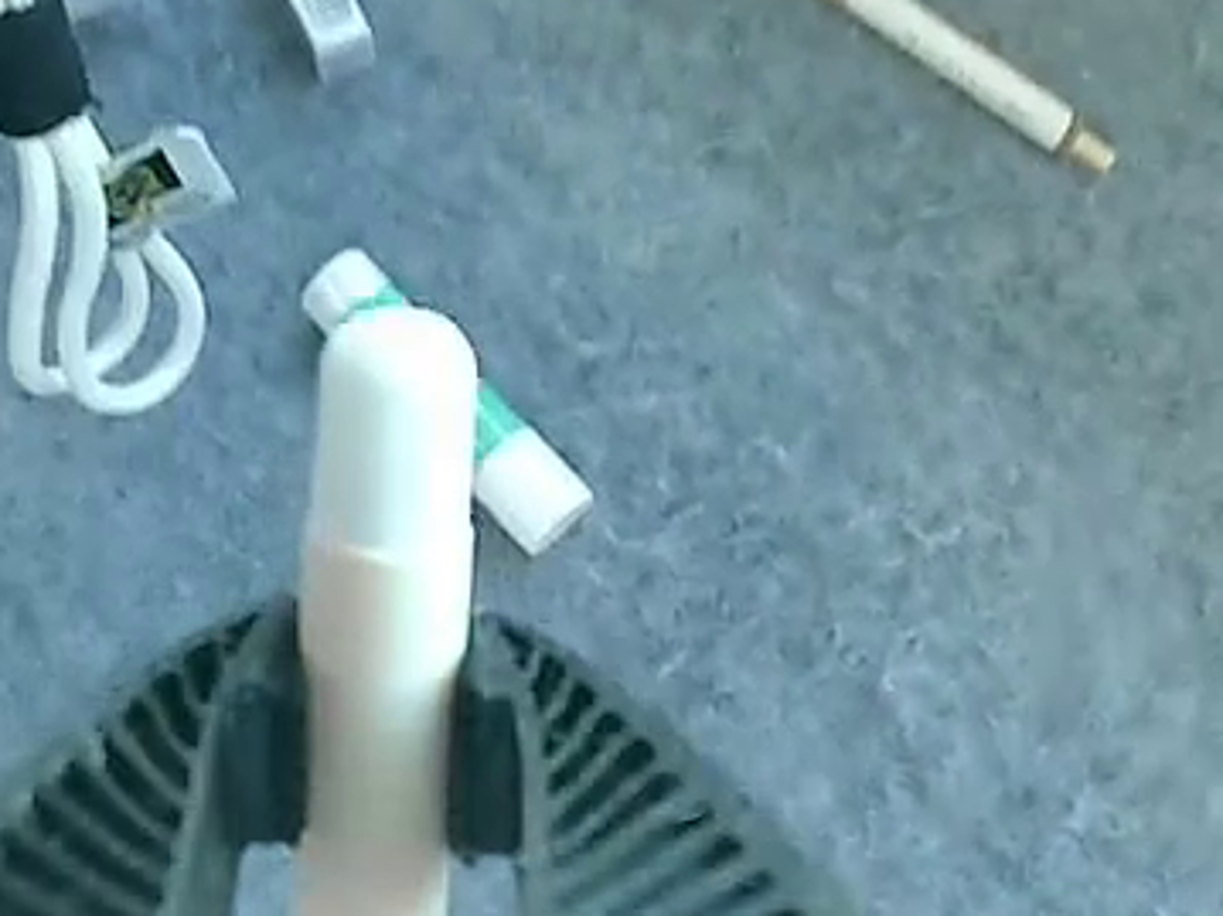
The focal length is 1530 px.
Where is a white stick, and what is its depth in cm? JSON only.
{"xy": [386, 563], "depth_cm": 11.9}
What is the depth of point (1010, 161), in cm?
38.3
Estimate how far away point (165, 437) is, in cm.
35.8
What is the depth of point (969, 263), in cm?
37.3
